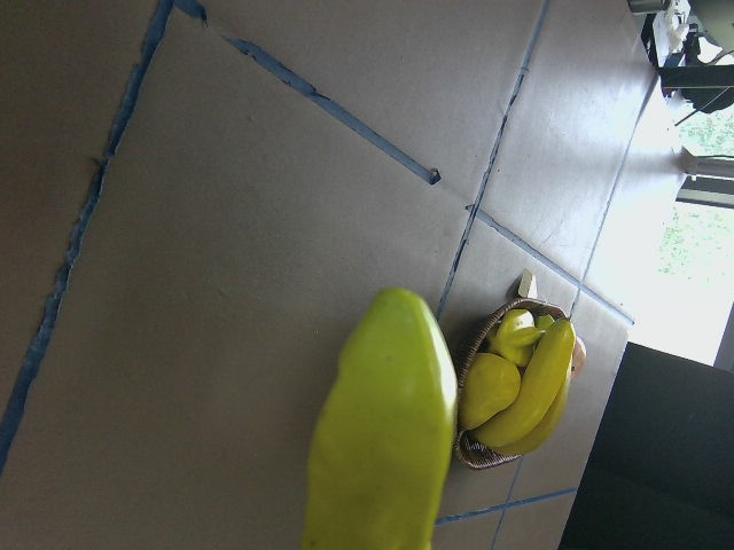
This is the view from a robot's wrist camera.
What's the depth to point (477, 235)?
62.8 cm.
I'm checking: point (362, 408) further than 30 cm from the camera?
No.
am i right that point (485, 173) is further from camera than point (591, 337)
No.
At what distance from the camera does point (619, 115) appear?
86.7 cm.
For this photo, is point (430, 415) or point (546, 207) closer to the camera?
Point (430, 415).
Quick check: how far is point (546, 207) from point (477, 235)?
17.4 cm.
